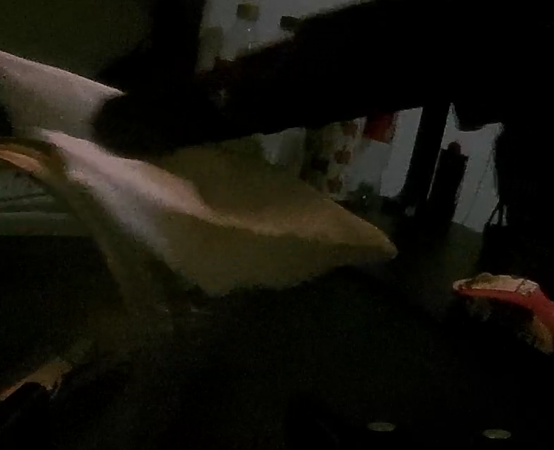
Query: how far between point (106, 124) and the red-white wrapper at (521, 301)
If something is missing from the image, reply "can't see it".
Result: 0.310 m
